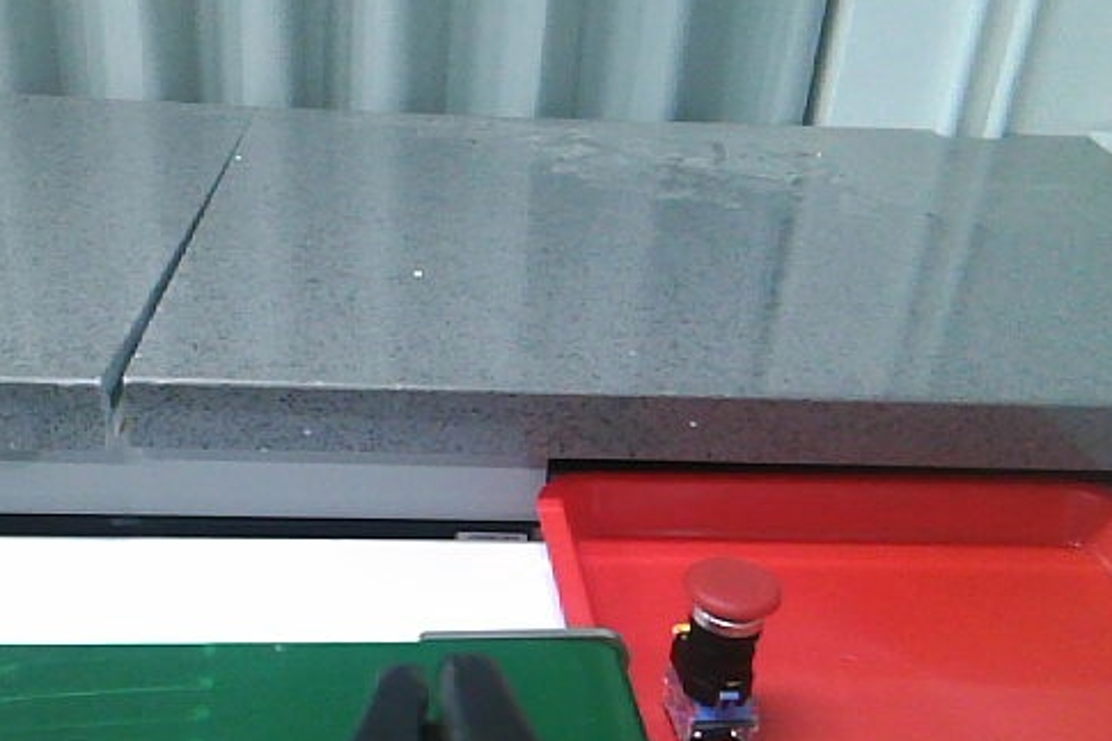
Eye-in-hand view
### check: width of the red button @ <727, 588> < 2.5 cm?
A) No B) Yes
A

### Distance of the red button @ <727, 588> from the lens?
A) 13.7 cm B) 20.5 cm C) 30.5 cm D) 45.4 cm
D

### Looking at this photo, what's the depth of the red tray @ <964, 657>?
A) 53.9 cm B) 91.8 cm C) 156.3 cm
A

